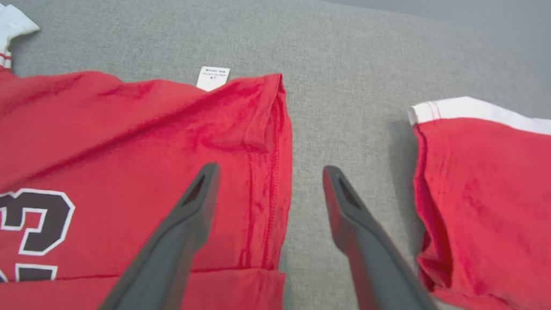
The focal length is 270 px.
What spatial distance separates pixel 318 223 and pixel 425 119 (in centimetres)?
11.2

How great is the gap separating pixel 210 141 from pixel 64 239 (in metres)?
0.117

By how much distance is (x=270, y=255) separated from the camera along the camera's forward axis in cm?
18.0

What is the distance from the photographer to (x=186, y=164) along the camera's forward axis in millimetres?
198

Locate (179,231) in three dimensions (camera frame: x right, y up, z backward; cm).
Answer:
(-2.7, -2.2, -7.4)

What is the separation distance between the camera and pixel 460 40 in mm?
307

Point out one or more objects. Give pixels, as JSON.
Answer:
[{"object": "white band", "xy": [489, 112]}]

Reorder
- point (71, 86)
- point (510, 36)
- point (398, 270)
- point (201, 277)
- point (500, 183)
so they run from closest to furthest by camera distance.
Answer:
point (398, 270), point (201, 277), point (500, 183), point (71, 86), point (510, 36)

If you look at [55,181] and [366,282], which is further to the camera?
[55,181]

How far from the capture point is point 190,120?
20.6 centimetres

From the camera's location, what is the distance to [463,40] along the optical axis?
30.8cm

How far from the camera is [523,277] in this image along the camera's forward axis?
16.9cm

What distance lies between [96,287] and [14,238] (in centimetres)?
7.0

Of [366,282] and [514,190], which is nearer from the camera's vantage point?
[366,282]

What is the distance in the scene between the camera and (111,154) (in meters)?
0.193

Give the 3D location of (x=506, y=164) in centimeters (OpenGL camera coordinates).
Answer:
(16.6, -0.7, -18.5)

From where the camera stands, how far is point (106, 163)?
0.625 feet

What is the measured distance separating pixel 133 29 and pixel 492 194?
1.111 ft
